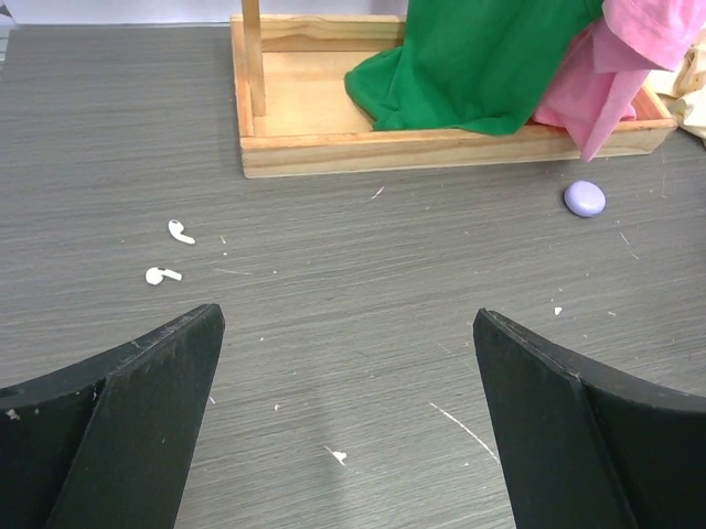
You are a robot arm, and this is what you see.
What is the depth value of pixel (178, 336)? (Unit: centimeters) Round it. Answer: Pixel (178, 336) sits about 11 centimeters away.
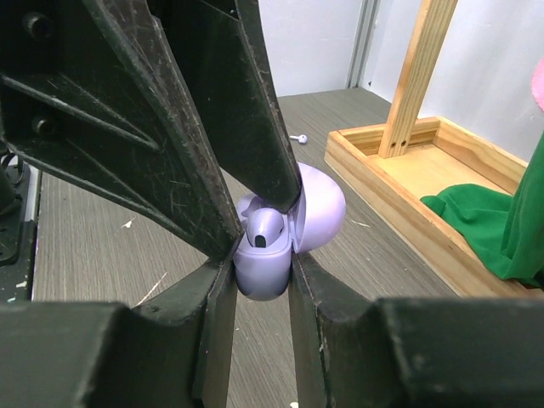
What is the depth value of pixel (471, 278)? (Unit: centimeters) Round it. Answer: Pixel (471, 278) sits about 33 centimeters away.
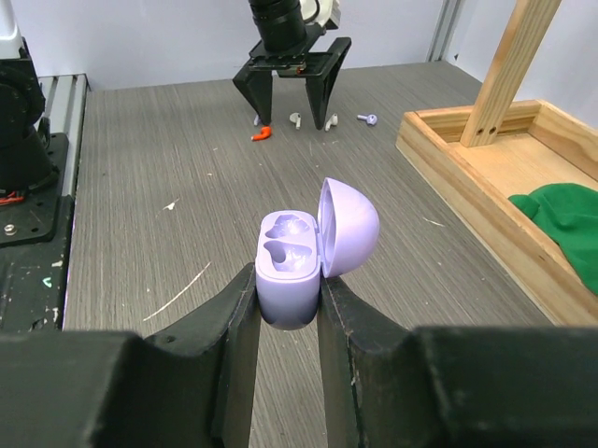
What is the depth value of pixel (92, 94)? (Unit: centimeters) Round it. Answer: Pixel (92, 94) sits about 58 centimeters away.
